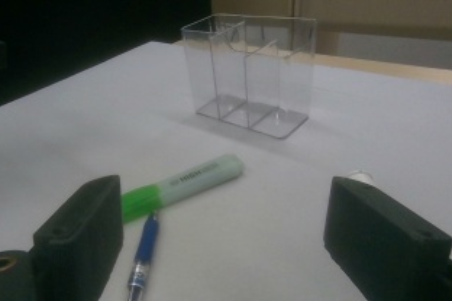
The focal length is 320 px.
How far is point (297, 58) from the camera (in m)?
0.289
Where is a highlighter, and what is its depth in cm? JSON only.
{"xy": [186, 185], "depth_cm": 27.1}
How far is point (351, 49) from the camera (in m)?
1.773
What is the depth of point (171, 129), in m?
0.372
